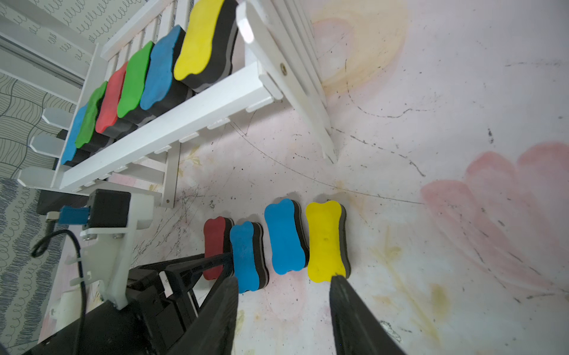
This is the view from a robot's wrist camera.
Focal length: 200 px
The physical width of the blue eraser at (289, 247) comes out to 4 centimetres.
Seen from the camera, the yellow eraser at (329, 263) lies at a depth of 18 centimetres.
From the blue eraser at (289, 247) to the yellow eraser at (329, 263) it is 4 centimetres.
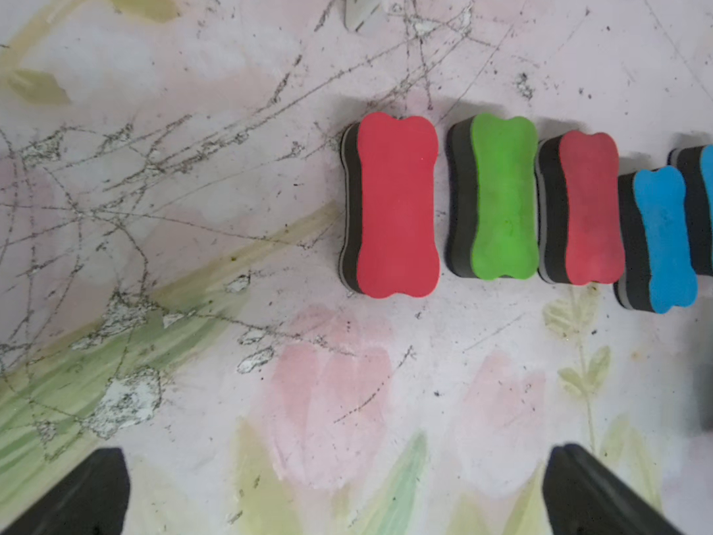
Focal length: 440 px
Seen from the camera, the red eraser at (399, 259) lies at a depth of 18 centimetres.
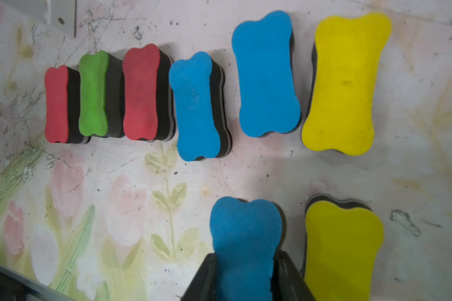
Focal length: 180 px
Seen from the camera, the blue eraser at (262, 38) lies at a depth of 11 centimetres.
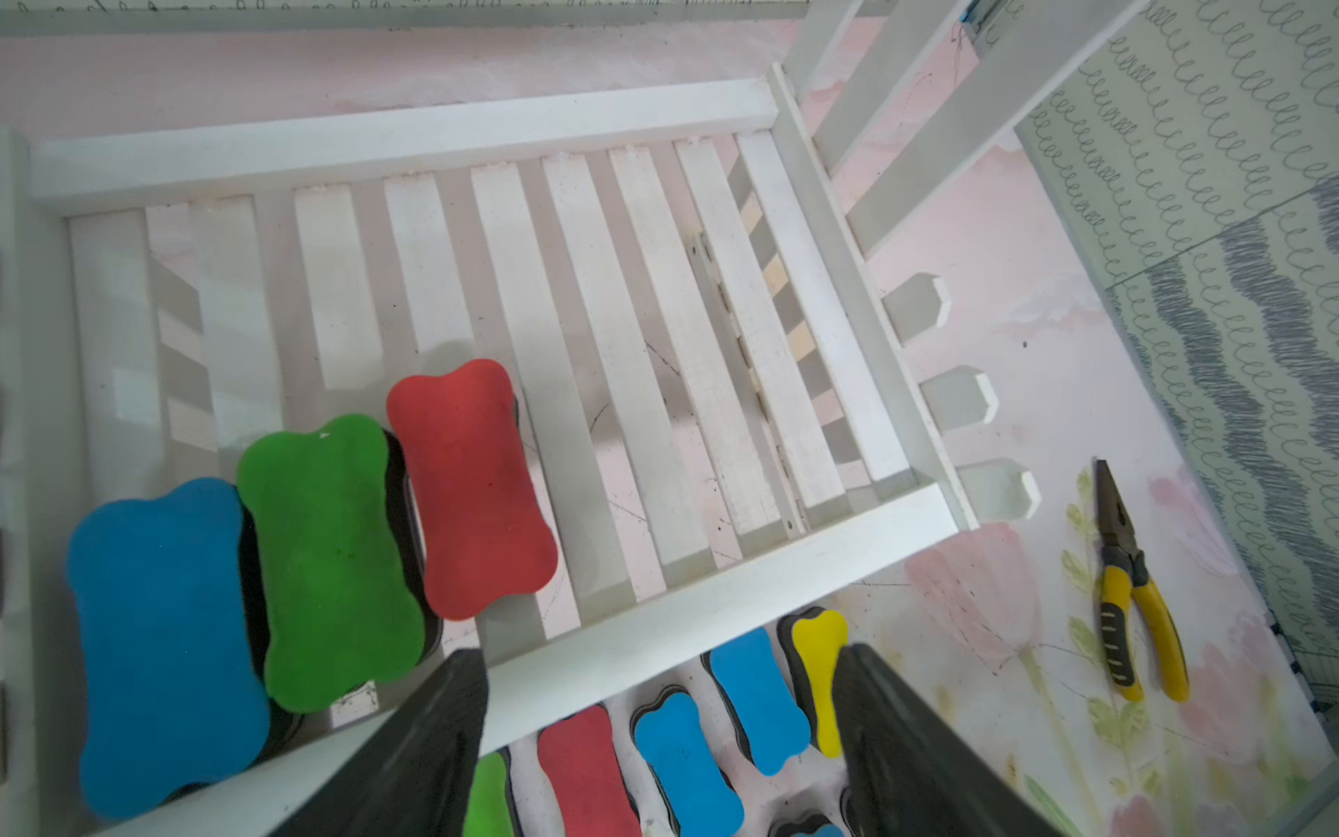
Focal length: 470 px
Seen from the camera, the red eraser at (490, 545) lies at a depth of 14 centimetres.
